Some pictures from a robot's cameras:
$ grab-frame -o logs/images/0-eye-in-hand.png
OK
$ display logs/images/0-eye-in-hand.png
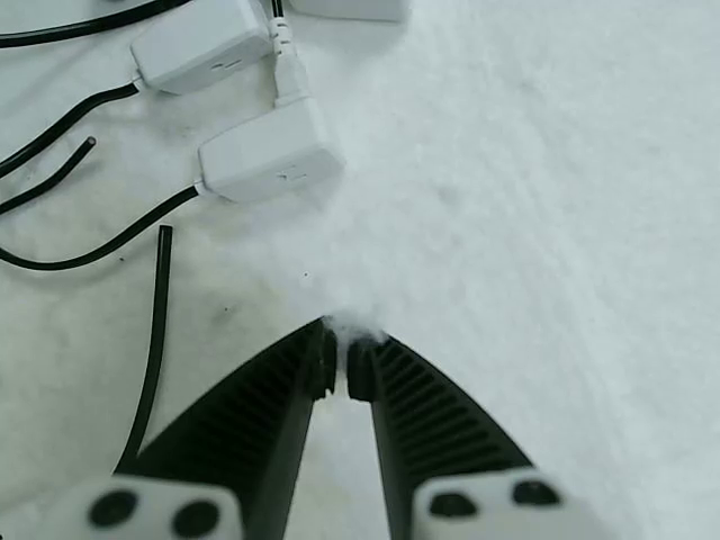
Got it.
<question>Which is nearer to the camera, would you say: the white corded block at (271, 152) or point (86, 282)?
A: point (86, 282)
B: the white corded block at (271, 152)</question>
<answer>B: the white corded block at (271, 152)</answer>
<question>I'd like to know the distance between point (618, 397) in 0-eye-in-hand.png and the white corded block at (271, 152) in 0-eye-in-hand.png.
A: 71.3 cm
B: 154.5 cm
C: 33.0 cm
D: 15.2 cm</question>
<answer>D: 15.2 cm</answer>
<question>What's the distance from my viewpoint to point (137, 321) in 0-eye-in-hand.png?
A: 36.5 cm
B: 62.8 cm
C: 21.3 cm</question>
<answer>C: 21.3 cm</answer>
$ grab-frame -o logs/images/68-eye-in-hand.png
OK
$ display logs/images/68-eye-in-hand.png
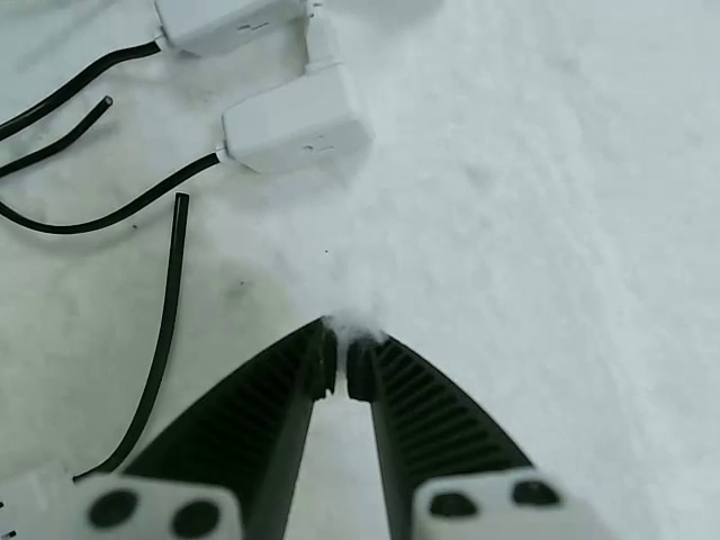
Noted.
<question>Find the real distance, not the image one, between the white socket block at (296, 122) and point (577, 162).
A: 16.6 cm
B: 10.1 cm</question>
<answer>B: 10.1 cm</answer>
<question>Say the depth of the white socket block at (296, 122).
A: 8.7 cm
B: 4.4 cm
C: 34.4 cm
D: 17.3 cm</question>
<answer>D: 17.3 cm</answer>
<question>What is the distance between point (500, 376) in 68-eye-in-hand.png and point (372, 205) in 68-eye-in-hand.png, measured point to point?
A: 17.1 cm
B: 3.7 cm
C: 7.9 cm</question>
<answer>C: 7.9 cm</answer>
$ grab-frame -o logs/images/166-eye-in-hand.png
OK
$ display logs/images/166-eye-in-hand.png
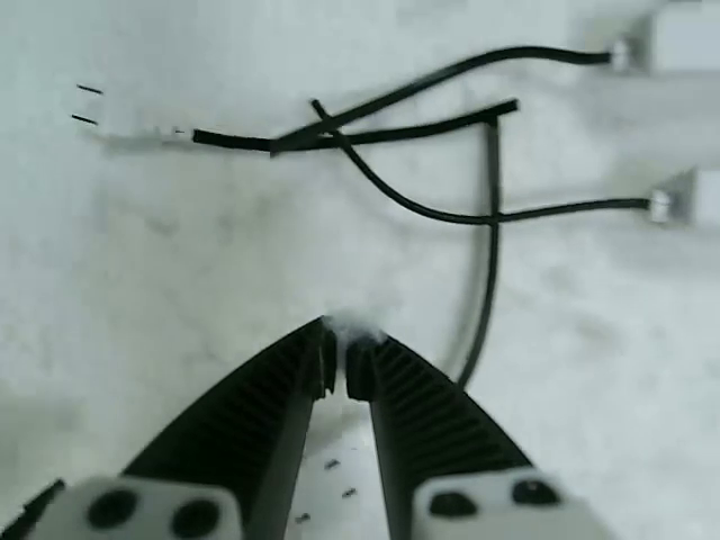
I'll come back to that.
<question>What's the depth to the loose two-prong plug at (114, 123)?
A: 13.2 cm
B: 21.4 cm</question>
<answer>B: 21.4 cm</answer>
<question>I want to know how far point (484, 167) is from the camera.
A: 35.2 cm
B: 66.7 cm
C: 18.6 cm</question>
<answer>C: 18.6 cm</answer>
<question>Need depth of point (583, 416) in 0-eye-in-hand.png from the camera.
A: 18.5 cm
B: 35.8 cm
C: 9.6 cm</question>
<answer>A: 18.5 cm</answer>
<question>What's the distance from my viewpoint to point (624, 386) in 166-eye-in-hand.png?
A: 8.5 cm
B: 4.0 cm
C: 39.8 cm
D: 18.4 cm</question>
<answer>D: 18.4 cm</answer>
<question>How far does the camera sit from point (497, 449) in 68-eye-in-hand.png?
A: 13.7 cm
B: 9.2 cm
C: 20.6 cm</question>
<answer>B: 9.2 cm</answer>
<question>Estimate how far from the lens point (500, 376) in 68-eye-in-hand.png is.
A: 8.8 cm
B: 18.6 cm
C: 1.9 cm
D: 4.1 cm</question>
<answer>B: 18.6 cm</answer>
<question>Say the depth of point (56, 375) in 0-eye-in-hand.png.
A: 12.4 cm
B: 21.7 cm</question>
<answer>B: 21.7 cm</answer>
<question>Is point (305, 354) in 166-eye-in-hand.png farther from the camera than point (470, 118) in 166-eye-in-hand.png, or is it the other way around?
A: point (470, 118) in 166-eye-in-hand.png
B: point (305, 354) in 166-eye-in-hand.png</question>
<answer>A: point (470, 118) in 166-eye-in-hand.png</answer>
